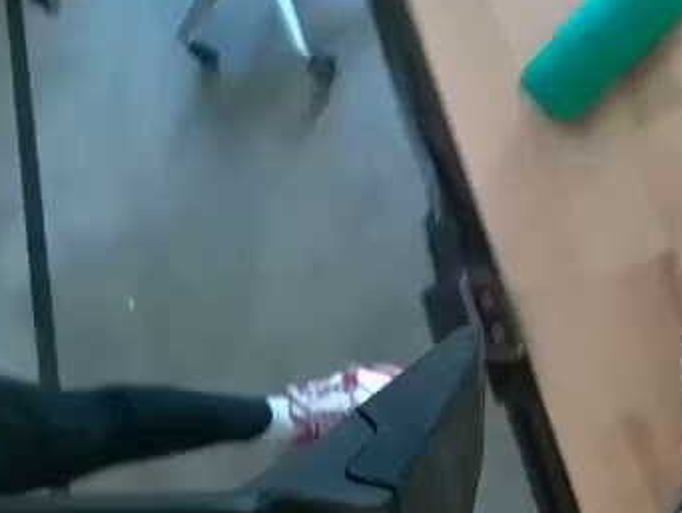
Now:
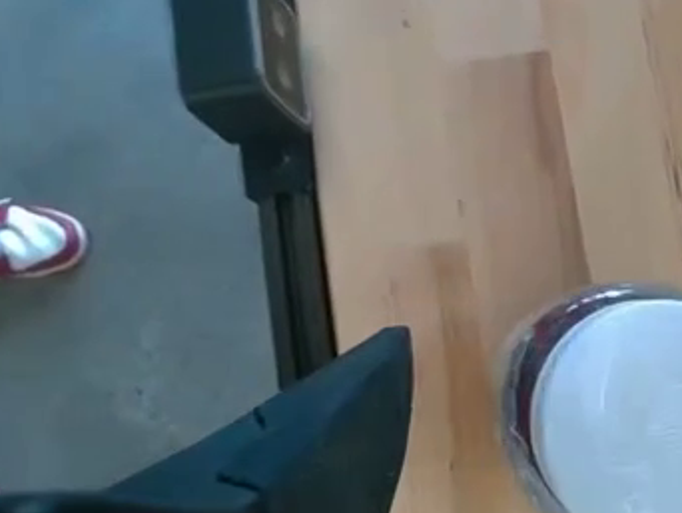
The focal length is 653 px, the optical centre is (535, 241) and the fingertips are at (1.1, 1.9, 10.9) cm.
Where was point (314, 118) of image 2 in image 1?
[524, 345]
